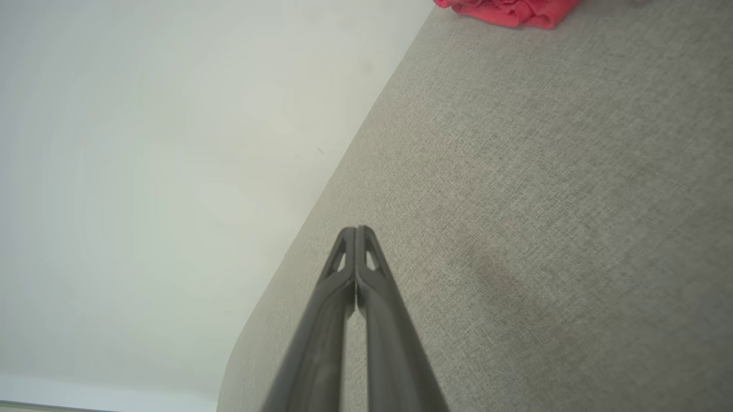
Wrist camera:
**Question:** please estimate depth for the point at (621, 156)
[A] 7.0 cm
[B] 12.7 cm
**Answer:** B

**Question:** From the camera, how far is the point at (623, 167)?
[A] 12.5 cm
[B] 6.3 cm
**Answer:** A

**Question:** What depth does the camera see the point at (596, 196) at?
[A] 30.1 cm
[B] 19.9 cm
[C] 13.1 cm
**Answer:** C

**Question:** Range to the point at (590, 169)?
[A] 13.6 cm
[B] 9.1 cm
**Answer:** A

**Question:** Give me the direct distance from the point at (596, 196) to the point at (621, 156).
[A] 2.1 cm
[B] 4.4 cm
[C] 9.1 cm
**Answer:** A

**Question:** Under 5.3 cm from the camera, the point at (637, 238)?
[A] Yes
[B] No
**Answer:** B

